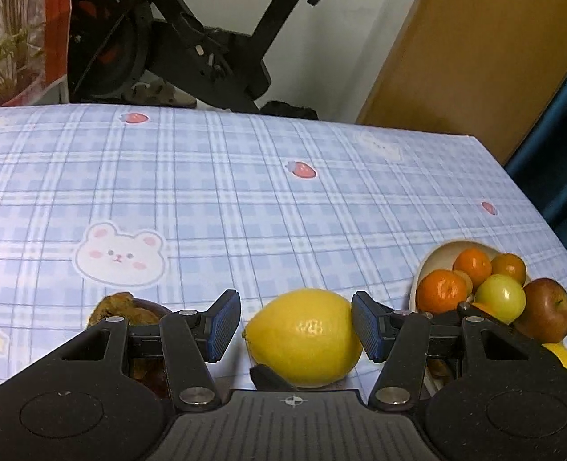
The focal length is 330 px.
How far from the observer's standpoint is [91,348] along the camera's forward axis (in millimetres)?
79

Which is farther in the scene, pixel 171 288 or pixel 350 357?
pixel 171 288

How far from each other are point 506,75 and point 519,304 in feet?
1.48

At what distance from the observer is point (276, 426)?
0.178ft

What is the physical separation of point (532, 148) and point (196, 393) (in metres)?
0.71

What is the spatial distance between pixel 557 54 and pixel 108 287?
0.72 metres

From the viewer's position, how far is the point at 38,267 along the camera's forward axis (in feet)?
0.58

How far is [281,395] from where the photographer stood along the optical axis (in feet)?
0.21

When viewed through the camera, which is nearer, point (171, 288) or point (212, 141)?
point (171, 288)

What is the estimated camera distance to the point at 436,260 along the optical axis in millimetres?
258

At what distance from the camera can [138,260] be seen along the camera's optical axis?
0.21m

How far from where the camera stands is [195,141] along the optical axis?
0.996 feet

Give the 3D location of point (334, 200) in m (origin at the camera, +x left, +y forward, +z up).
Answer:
(-0.046, 0.302, 0.028)

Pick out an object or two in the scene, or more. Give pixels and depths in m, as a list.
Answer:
- smooth yellow lemon (303, 339): 0.143 m
- blue checked tablecloth (257, 185): 0.288 m
- fruit-filled beige bowl (439, 259): 0.260 m
- black exercise bike (194, 29): 0.619 m

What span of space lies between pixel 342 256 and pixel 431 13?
1.433 feet

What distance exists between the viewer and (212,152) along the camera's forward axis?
0.30 m

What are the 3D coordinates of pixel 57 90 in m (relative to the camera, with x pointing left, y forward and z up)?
(0.727, 0.809, 0.432)

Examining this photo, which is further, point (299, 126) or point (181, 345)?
point (299, 126)
